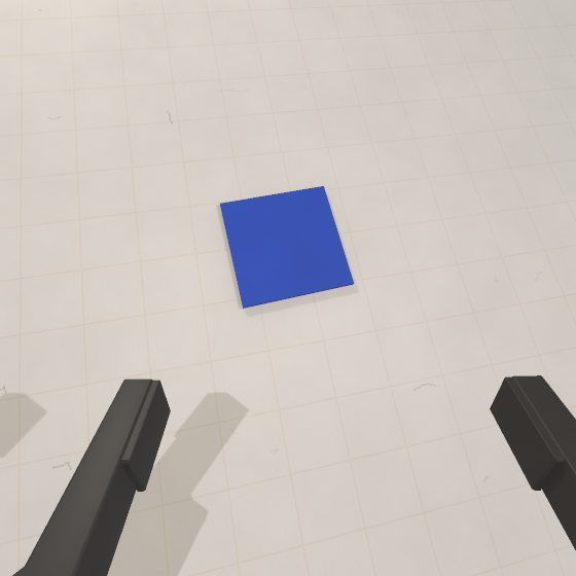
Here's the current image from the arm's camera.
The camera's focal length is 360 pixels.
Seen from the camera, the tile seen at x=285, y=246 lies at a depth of 21.7 cm.
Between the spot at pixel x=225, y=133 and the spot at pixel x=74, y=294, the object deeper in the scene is the spot at pixel x=225, y=133.
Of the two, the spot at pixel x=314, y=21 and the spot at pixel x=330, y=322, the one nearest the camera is the spot at pixel x=330, y=322.
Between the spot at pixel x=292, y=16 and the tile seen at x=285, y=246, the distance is 19.1 cm.
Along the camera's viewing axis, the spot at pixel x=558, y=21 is 30.5 cm out.
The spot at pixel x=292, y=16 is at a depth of 27.5 cm.
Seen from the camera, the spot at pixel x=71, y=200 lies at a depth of 21.4 cm.
